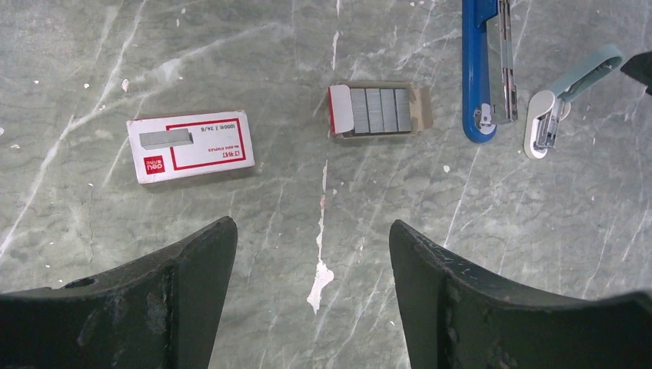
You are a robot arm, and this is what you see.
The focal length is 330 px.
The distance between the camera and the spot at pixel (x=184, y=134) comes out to 19.8 cm.
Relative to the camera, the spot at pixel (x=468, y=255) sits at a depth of 30.7 cm.
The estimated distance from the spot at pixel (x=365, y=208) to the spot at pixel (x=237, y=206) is 10.0 cm.
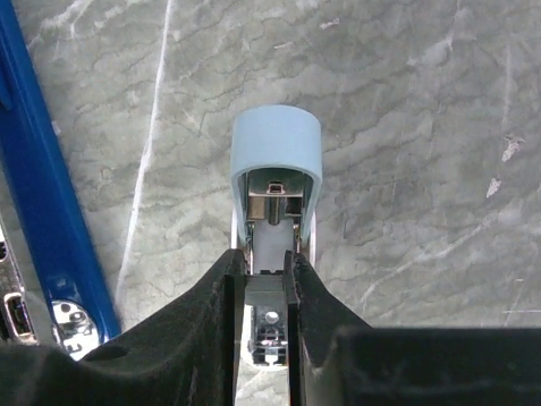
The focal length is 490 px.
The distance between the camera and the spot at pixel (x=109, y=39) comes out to 17.2 cm.
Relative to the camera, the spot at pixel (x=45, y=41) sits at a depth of 17.2 cm.
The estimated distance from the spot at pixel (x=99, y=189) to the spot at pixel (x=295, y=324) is 11.6 cm.
